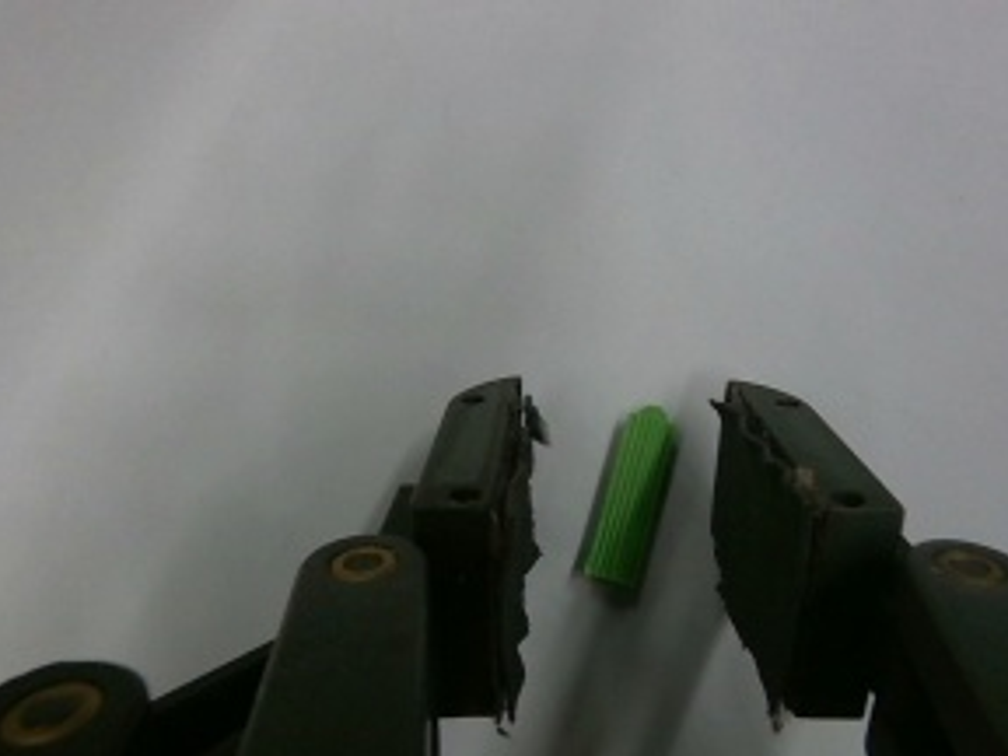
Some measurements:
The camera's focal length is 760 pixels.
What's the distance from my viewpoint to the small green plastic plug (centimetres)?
10.6
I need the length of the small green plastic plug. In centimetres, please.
2.6
